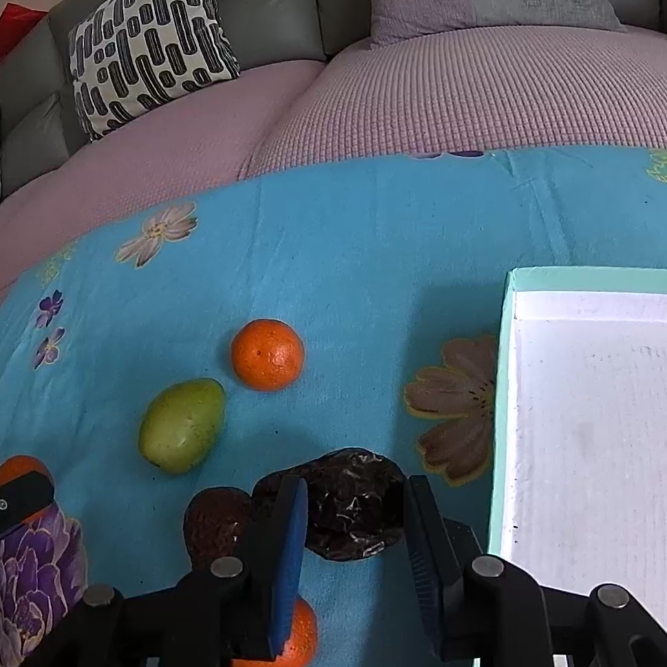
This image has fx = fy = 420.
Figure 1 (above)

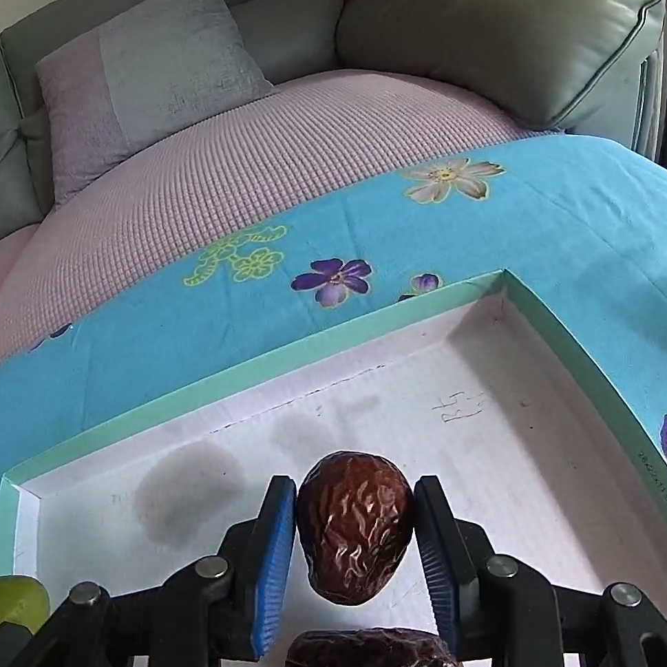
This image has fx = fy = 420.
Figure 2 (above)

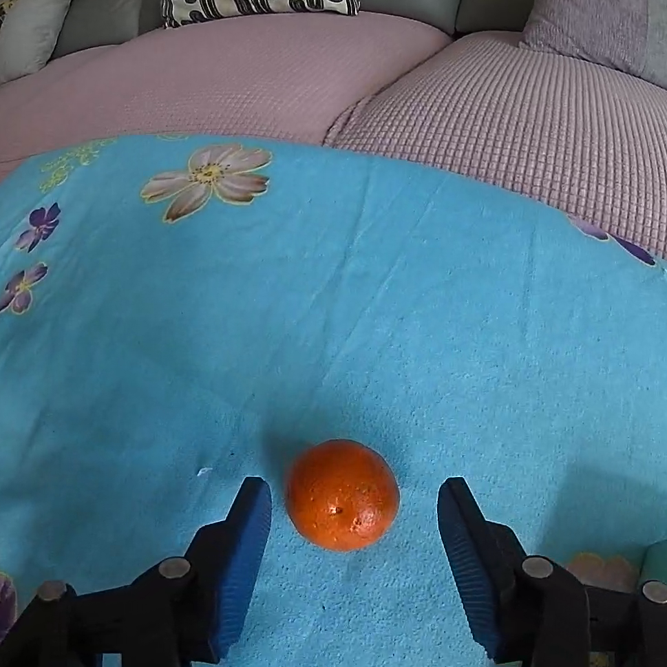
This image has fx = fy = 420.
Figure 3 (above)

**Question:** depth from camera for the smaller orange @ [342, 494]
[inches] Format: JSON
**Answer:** {"result_in": 4.6}

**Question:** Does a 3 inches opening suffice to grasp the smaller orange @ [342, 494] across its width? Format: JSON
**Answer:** {"result": true}

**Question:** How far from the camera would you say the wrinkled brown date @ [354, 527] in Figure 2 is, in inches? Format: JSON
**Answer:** {"result_in": 3.9}

